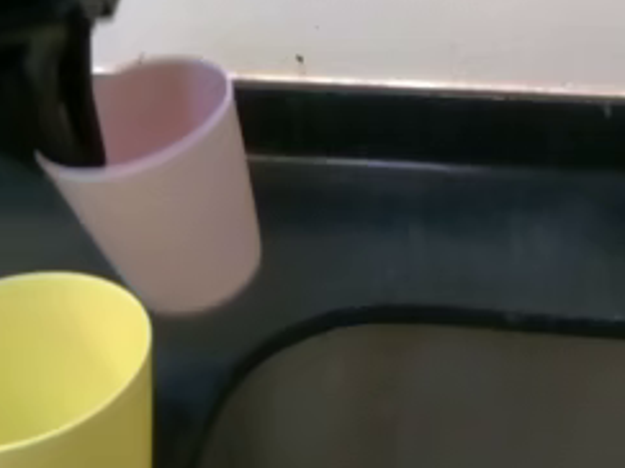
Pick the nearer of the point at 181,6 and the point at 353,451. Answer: The point at 353,451.
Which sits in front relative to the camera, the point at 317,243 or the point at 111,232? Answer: The point at 111,232.
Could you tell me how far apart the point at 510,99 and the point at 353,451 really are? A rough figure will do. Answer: 8 inches.
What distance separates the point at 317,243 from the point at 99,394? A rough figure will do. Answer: 7 inches.
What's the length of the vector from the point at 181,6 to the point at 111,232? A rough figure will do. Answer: 9 inches.
